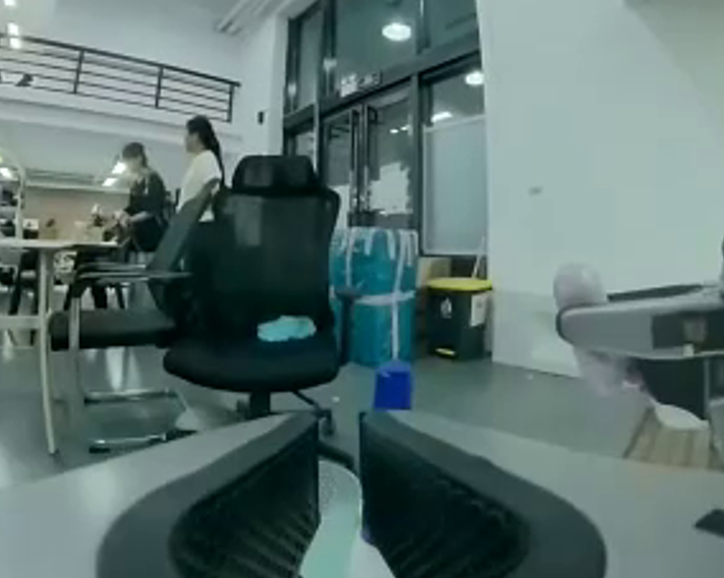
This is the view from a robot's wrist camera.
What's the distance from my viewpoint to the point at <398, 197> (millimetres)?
3652 mm
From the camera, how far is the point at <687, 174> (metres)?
1.726 m
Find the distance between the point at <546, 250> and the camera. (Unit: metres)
2.385 m
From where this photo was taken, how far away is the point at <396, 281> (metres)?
2.337 m
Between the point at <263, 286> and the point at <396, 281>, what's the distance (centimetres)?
110.3 cm
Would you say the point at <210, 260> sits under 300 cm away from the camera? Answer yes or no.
yes
